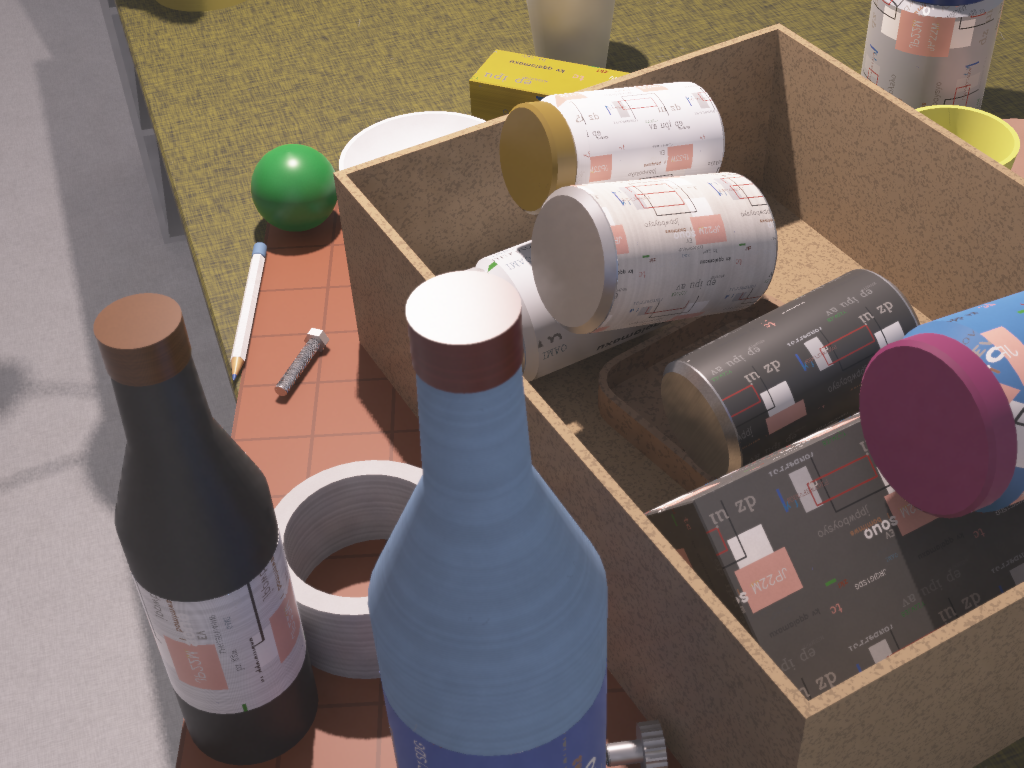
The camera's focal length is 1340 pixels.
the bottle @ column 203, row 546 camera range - 501 mm
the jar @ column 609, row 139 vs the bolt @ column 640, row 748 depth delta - 117 mm
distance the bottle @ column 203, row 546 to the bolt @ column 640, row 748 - 208 mm
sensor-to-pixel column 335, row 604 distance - 598 mm
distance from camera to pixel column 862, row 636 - 557 mm
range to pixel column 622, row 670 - 608 mm
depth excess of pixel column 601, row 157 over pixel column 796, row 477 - 126 mm
